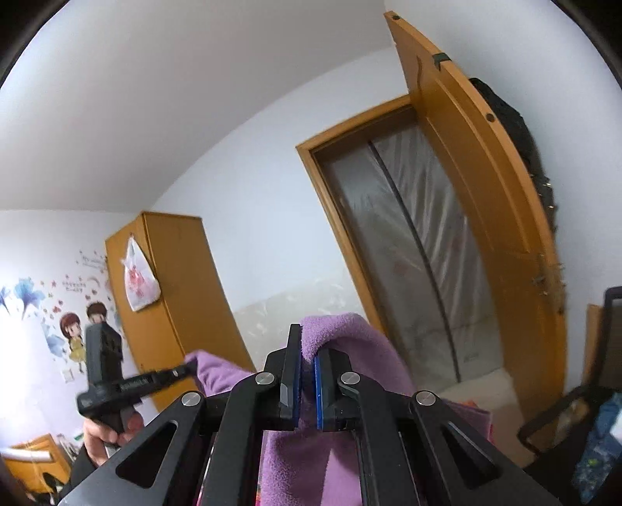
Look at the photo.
Tell me how far into the scene the tall wooden wardrobe at 175,296 sits, measured from the camera. About 131 cm.
What's the camera's distance to the surface at 132,163? About 140 cm.
The surface at 456,287 vs the plastic bag at 140,282: is the first one nearer the camera? No.
I want to know how far the surface at 497,254 is from the camera. About 89 cm.
Depth check: is the surface at 176,311 in front of the surface at 399,287 from the camera's point of view? Yes.
how far between the surface at 456,287 and the tall wooden wardrobe at 175,296 About 183 cm.
Looking at this photo, what's the depth of the surface at 117,159? About 125 cm.
So how far is the surface at 132,163 from the plastic bag at 140,282? About 105 cm.
